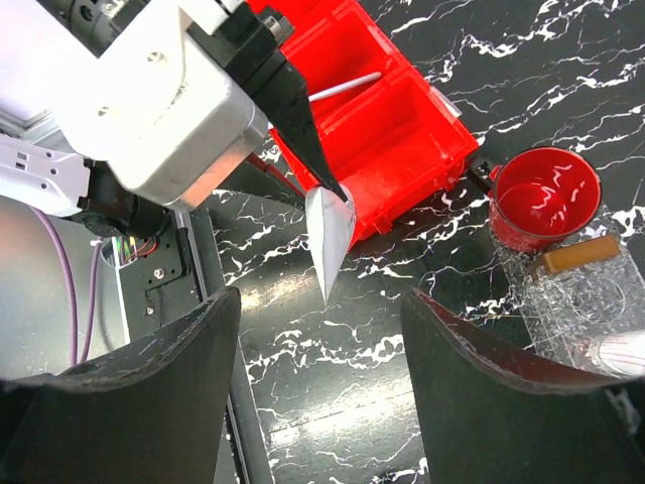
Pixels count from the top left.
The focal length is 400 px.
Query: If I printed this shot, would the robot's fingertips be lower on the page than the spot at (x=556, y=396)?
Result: No
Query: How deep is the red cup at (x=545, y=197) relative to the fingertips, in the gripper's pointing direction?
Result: About 230 mm
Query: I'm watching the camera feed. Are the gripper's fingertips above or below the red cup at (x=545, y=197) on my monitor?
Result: Below
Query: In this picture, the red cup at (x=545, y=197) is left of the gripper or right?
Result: Right
